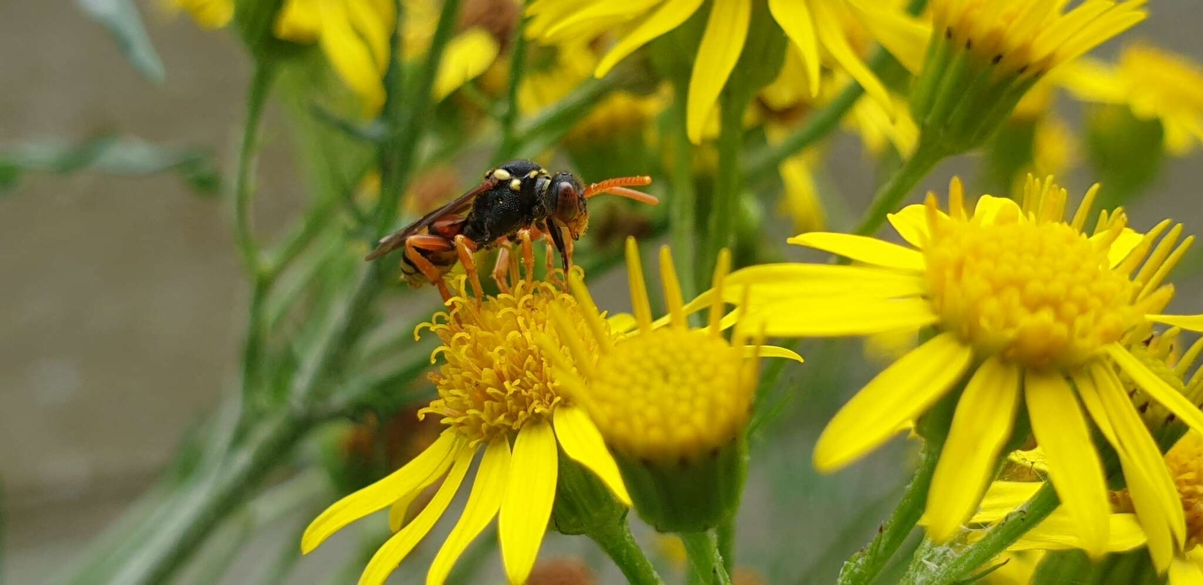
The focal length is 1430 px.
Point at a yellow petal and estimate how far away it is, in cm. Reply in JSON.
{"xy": [1142, 466], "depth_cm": 4.7}
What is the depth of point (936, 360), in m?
0.048
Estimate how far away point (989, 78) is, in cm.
6.0
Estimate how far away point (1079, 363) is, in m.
0.048
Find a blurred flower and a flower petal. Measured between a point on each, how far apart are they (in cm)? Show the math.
Blurred flower: at (666, 400), depth ≈ 4.7 cm
Flower petal: at (837, 316), depth ≈ 4.8 cm
Offset across the image ≈ 0.6 cm
Depth offset = 4.8 - 4.7 = 0.1 cm
Total distance = √(offset across the image² + depth offset²) = √(0.6² + 0.1²) = 0.6 cm
